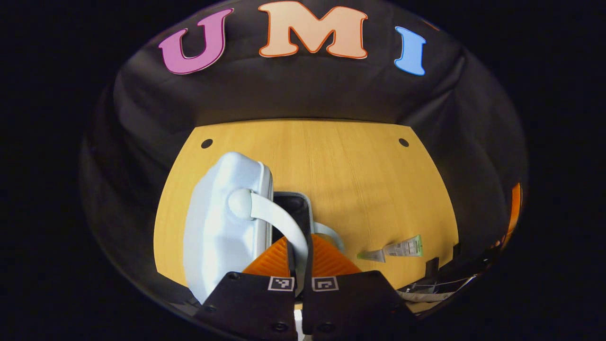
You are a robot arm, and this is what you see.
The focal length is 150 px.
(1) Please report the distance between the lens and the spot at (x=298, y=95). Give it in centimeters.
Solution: roughly 41.3 centimeters
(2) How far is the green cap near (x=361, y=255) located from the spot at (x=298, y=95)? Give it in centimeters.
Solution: roughly 52.0 centimeters
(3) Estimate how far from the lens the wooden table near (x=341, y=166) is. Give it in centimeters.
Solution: roughly 40.6 centimeters
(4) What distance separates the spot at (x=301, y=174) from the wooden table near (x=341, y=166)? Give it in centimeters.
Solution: roughly 11.4 centimeters
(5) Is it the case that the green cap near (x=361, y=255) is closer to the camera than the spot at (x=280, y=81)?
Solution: yes
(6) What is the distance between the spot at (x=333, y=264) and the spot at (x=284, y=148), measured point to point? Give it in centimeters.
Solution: roughly 39.0 centimeters
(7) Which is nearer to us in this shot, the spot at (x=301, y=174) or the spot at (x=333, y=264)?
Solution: the spot at (x=333, y=264)
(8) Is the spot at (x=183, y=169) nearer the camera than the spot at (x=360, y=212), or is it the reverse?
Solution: the spot at (x=360, y=212)
